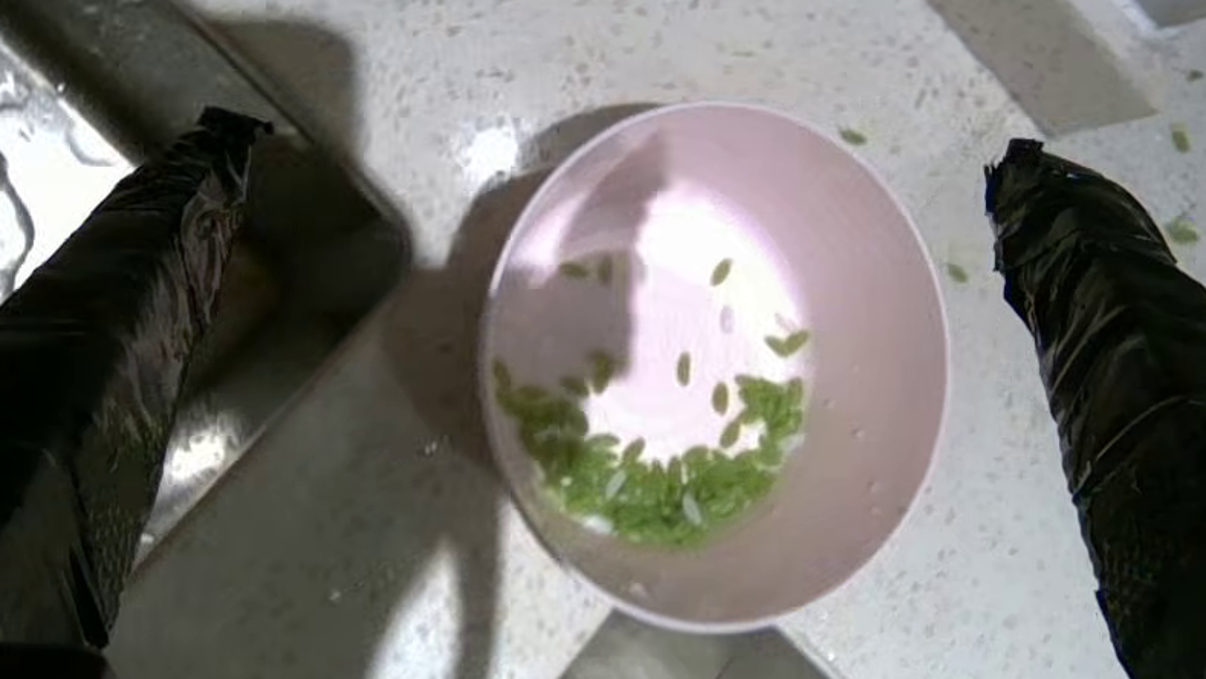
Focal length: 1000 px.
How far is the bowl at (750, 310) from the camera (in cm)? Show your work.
Actual span ≈ 12.3 cm
Opposite edges: (570, 568), (858, 157)
Span in the image = √((858 − 570)² + (568 − 157)²) = 502 px
Distance from the camera = focal length × actual span / span in the image = 1000 × 12.3 / 502 = 24.5 cm
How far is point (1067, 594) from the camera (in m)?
0.305
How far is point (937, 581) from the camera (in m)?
0.289
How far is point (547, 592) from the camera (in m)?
0.246
